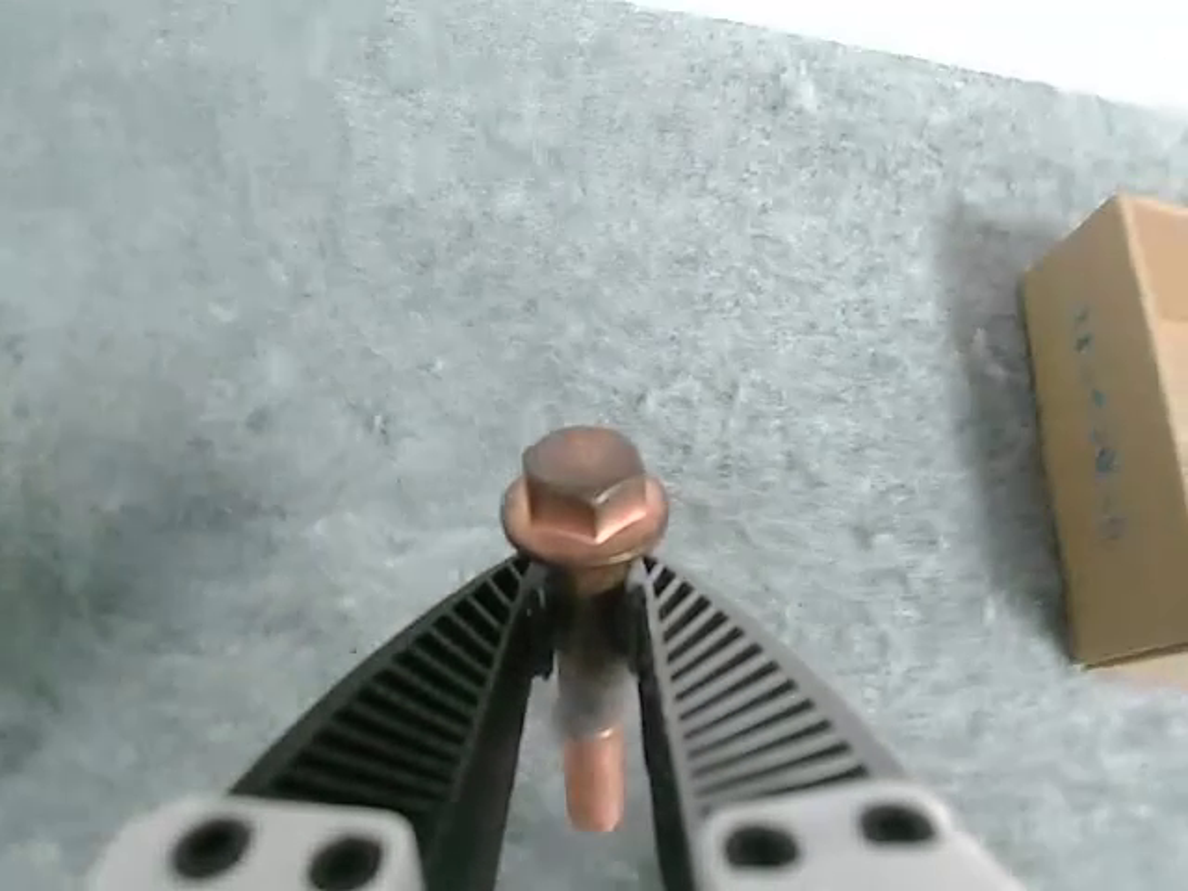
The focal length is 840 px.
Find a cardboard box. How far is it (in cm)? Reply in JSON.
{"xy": [1107, 296], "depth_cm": 28.0}
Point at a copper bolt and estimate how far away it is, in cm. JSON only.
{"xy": [583, 511], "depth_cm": 10.2}
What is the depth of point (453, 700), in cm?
9.6
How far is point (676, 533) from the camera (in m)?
0.249
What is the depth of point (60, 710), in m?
0.192
